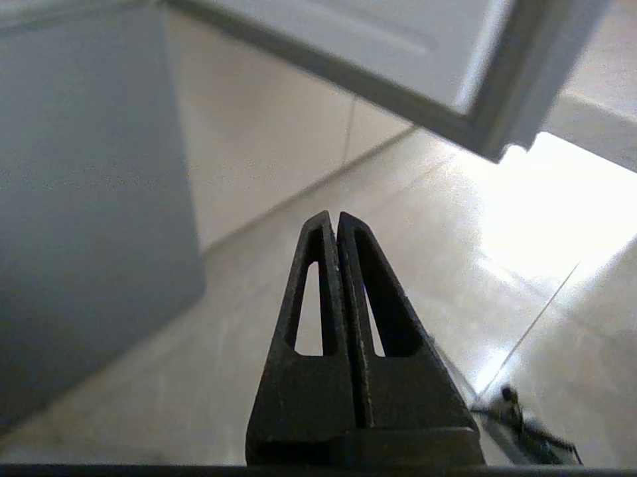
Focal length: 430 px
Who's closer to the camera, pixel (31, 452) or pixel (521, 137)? Pixel (521, 137) is nearer.
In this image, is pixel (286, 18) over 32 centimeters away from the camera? yes
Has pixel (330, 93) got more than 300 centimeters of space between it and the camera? no
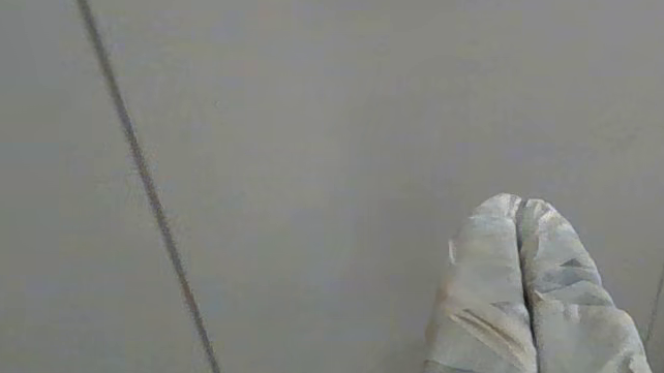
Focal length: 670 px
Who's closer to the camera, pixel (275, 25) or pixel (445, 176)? Pixel (275, 25) is nearer.
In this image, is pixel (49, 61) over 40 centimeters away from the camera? yes
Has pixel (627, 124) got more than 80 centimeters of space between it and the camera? no
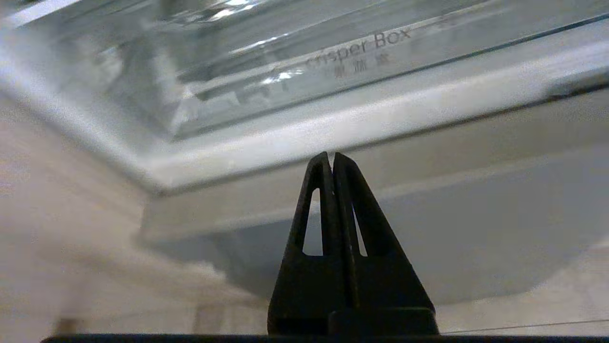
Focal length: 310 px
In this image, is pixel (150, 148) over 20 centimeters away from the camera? yes
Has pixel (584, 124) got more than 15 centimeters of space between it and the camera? yes
